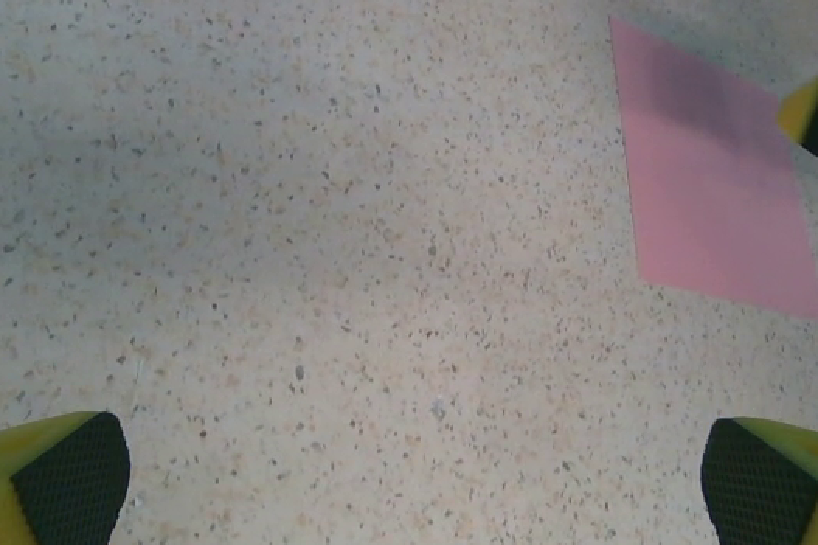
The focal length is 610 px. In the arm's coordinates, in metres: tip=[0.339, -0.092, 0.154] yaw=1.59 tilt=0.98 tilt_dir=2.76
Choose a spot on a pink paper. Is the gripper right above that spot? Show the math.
Pink paper: at (713, 188)
Where the gripper would land: (206, 460)
Offset right in the image: about 0.313 m
Offset up in the image: about 0.179 m
Image right, in the arm's axes = (cos(yaw), sin(yaw)) = (cos(1.59), sin(1.59)) = (-0.019, 1.000)
Image up, in the arm's axes = (-sin(yaw), cos(yaw)) = (-1.000, -0.019)
Move = offset right * image right + offset up * image up = 0.313 * (-0.019, 1.000) + 0.179 * (-1.000, -0.019) = (-0.185, 0.310) m
Target = tip + move = (0.339, -0.092) + (-0.185, 0.310) = (0.154, 0.218) m
Length of the move = sqrt((-0.185)^2 + 0.310^2) = 0.361 m
Lined up (within 0.02 m)? 0.361 >= 0.02, so no
